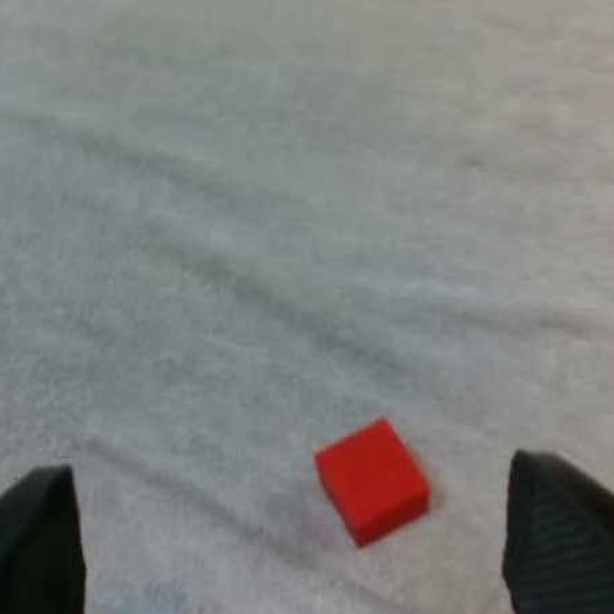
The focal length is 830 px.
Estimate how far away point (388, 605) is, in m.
0.375
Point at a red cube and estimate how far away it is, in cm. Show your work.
Pixel: (377, 487)
Endpoints: (349, 436), (398, 526)
Size in the image = √((398 − 349)² + (526 − 436)²) = 102 px
Real size ≈ 4.7 cm
Distance = focal length × real size / size in the image = 830 × 4.7 / 102 = 38.2 cm
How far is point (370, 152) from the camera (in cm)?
49.8
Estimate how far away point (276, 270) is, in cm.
46.8
